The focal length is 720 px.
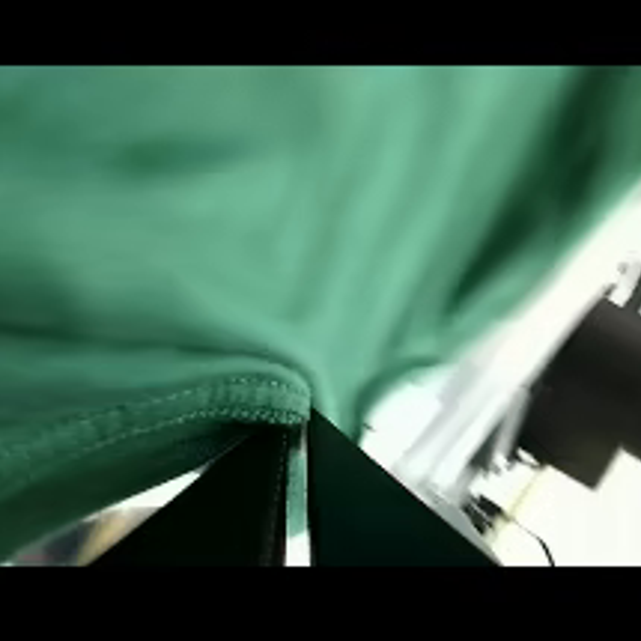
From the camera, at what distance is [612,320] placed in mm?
494

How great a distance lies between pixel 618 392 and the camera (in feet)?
1.597

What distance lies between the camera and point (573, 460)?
20.63 inches

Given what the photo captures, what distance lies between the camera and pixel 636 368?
18.90 inches

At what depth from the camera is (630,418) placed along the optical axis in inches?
19.19

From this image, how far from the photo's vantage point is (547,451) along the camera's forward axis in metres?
0.535

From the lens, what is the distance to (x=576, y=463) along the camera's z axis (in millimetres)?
524

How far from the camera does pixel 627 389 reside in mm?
484
